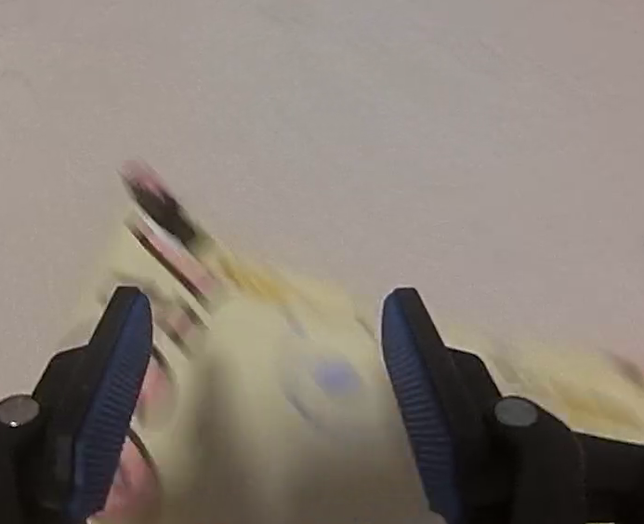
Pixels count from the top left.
A string stretched from the spot at x=420, y=106 to the spot at x=59, y=402 would measure 209 millimetres.
The spot at x=32, y=60 appears at a camera distance of 290 millimetres.
Measured from the camera, the spot at x=274, y=230 sits behind the spot at x=59, y=402 by 139 millimetres.
In this photo, of the spot at x=420, y=106 and the spot at x=119, y=336, the one closer to the camera is the spot at x=119, y=336.
The depth of the spot at x=151, y=73 is 275 millimetres.
The distance separating the spot at x=32, y=60 and the spot at x=274, y=230 is roughly 196 millimetres.
